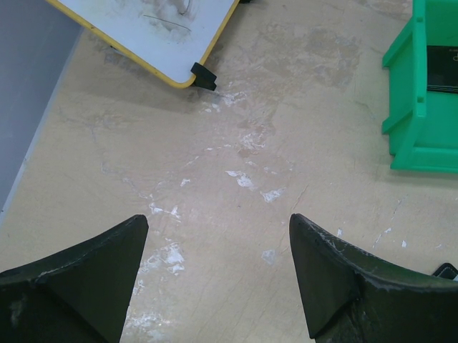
The lateral shift required before the jaws line up with the green bin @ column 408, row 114 is nineteen centimetres right.
Counting only the direction the gripper points, the green bin is ahead of the jaw tips by fifteen centimetres.
